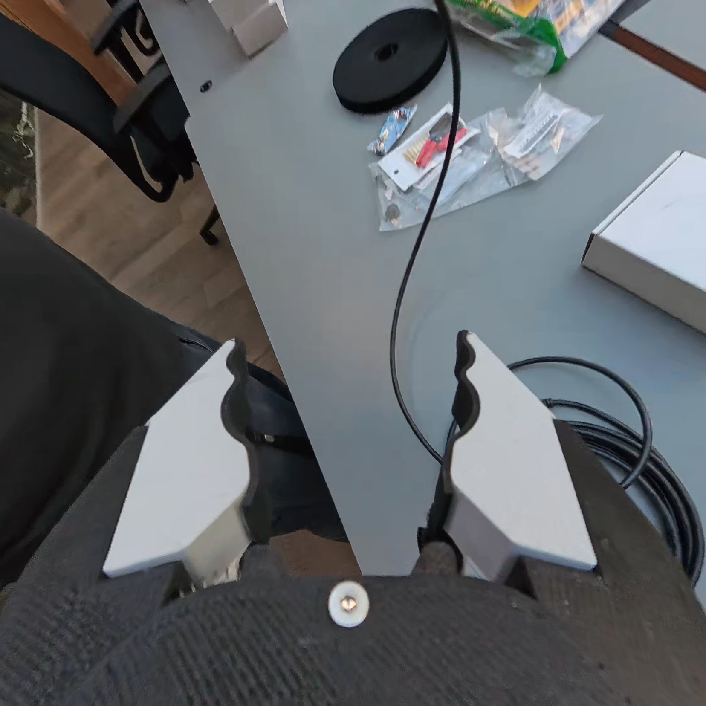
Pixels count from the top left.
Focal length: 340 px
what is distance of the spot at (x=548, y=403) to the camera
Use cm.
about 33.9 centimeters

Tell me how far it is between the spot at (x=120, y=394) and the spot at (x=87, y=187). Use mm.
about 3045 millimeters

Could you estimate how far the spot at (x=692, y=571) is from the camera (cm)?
about 25.6 centimeters

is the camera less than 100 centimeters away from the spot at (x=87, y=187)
no

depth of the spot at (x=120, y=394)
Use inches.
about 13.2 inches

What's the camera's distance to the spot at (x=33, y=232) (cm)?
about 31.7 centimeters

